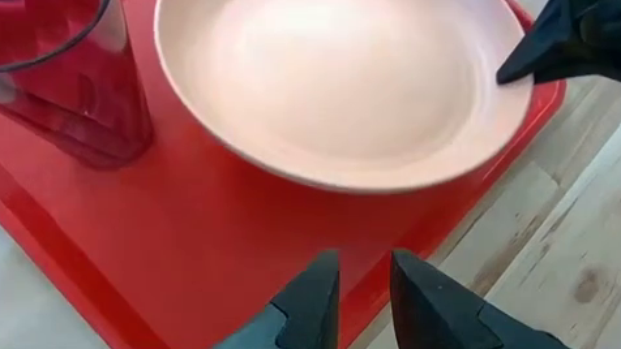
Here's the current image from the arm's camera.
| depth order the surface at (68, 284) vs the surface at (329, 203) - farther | the surface at (329, 203) |
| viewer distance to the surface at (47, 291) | 28.6 cm |
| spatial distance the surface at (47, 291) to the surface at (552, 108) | 43.3 cm |
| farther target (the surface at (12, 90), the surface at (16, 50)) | the surface at (16, 50) |
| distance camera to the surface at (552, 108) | 37.9 cm |
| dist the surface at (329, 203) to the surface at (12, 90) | 21.5 cm |
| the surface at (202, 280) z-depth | 30.3 cm |
